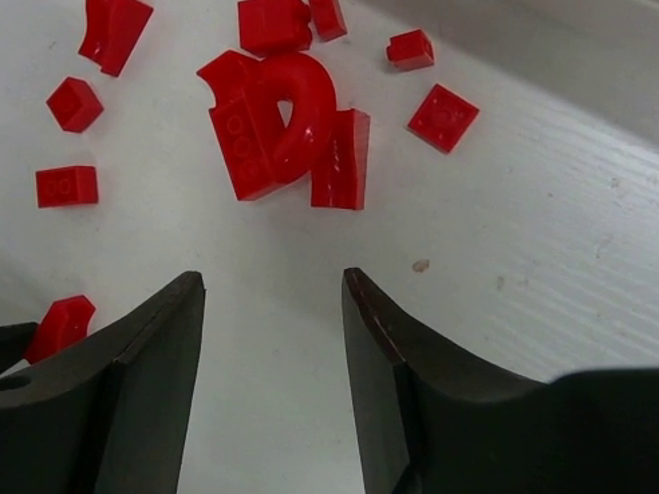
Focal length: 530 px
(1) Which way would a fan aimed from the tiny red lego at (x=444, y=115) at the red two-stud brick at (x=68, y=185) push the air, right or left as seen by the camera?
Solution: left
(2) The arm sets a ruler down so it separates the tiny red lego at (x=444, y=115) from the red two-stud brick at (x=68, y=185). Which side of the ruler is the red two-stud brick at (x=68, y=185) on in the image, right or left?
Solution: left
